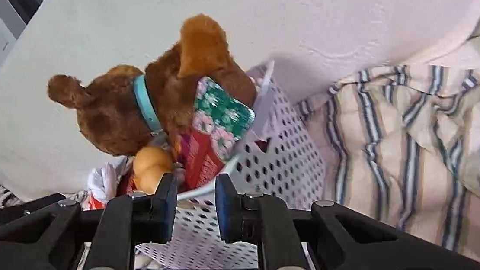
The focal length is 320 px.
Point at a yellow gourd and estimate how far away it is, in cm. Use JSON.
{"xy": [151, 165], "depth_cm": 32.0}
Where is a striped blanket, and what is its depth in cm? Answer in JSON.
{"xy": [425, 146], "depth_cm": 29.6}
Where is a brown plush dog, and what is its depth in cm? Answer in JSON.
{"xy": [119, 116], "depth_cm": 34.1}
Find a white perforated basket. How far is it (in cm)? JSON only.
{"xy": [275, 152], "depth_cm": 32.4}
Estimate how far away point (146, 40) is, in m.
0.604
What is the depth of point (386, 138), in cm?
35.9
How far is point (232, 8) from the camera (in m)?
0.496
